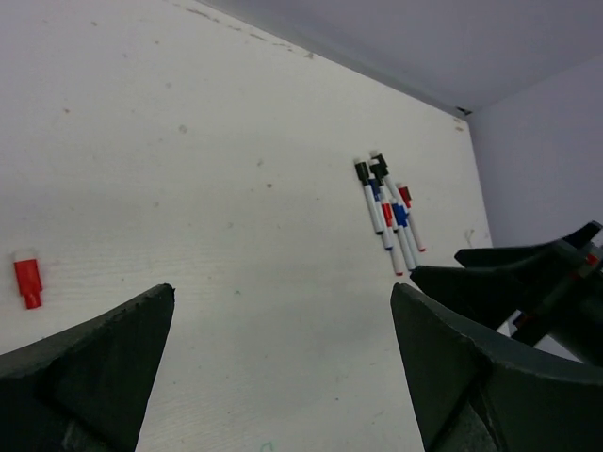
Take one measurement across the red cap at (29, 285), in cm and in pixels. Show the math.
True size ≈ 3.5 cm
Edge pixels: (24, 260), (34, 308)
Apparent size = √((34 − 24)² + (308 − 260)²) = 49 px
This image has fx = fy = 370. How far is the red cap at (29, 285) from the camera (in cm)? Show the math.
Distance from the camera = focal length × true size / apparent size = 370 × 3.5 / 49 = 26.4 cm
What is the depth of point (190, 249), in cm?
34.0
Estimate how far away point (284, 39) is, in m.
0.48
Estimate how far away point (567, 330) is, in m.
0.26
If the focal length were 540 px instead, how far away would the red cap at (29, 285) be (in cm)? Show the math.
Distance from the camera = focal length × true size / apparent size = 540 × 3.5 / 49 = 38.6 cm
